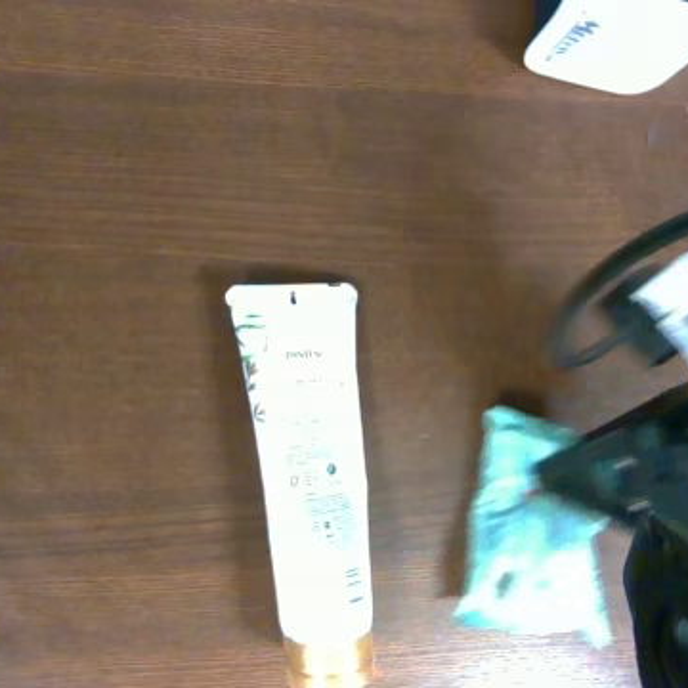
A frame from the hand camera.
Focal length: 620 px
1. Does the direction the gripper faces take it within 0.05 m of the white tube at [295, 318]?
no
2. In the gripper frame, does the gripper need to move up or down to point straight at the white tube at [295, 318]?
down
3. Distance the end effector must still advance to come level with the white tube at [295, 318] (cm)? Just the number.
24.2
